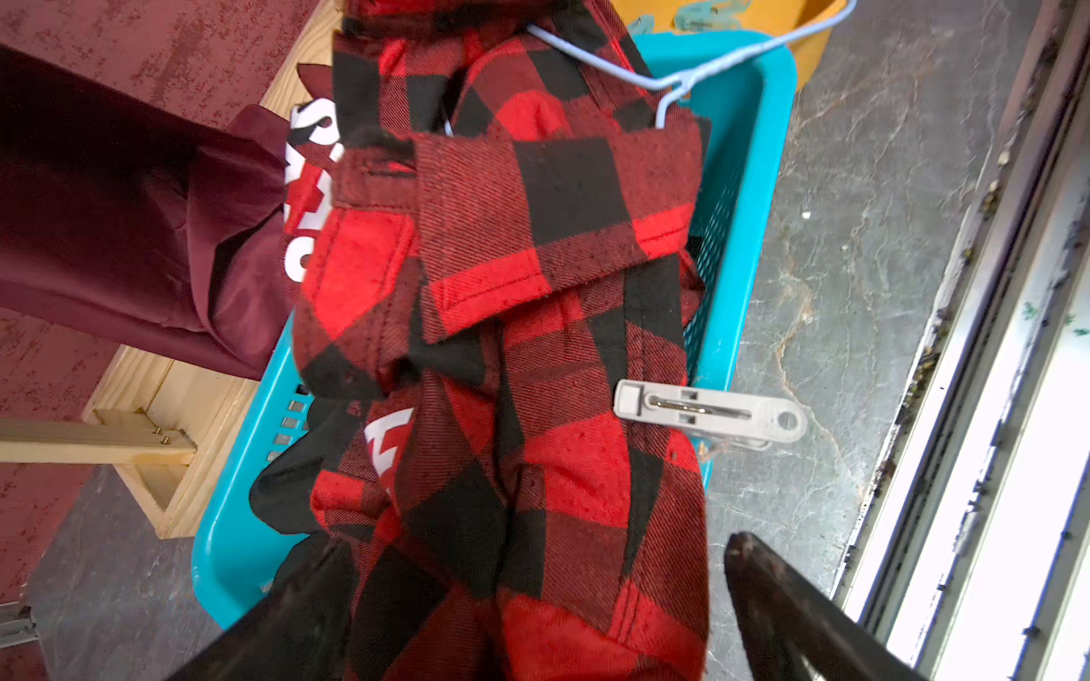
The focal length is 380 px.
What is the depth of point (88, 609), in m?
0.410
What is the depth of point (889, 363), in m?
0.216
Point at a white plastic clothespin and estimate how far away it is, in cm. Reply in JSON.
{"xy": [717, 415], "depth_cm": 12.2}
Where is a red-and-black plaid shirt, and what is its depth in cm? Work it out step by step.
Location: (501, 285)
Endpoints: (294, 341), (682, 338)
Size in pixels = √((682 - 294)² + (341 - 338)²) = 388 px
Actual size ≈ 13.1 cm
Distance = focal length · actual size / size in pixels = 380 · 13.1 / 388 = 12.8 cm
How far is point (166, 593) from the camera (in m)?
0.373
